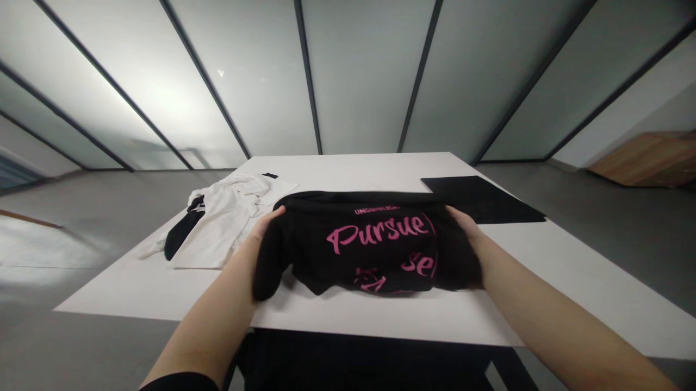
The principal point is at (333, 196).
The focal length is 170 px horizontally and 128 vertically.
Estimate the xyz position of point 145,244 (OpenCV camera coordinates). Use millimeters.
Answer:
(-563, 190, 507)

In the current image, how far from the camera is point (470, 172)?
30.46 inches

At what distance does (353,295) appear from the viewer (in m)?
0.346

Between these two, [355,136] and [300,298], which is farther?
[355,136]

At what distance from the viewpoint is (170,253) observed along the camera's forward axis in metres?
0.458

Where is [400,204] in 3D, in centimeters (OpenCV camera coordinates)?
(14.8, 2.4, 36.9)

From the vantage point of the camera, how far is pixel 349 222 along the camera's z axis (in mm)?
351

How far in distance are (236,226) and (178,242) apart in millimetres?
154

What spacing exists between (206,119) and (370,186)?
2401 mm

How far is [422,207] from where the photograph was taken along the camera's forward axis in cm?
37.1

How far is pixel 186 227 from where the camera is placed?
0.521m

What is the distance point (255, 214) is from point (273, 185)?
225 millimetres

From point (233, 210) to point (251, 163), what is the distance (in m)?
0.524

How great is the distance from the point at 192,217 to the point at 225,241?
0.653 feet

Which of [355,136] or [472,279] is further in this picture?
[355,136]

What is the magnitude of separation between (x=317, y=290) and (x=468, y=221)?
370 millimetres

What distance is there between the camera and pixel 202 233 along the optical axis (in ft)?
1.597

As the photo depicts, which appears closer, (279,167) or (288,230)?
(288,230)

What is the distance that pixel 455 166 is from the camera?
0.844 m

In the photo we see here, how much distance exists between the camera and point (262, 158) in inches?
40.19

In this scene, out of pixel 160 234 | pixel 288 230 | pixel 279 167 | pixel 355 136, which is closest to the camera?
pixel 288 230

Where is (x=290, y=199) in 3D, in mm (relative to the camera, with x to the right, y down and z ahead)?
(-93, 9, 373)

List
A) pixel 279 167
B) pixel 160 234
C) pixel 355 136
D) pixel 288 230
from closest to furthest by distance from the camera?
pixel 288 230 < pixel 160 234 < pixel 279 167 < pixel 355 136
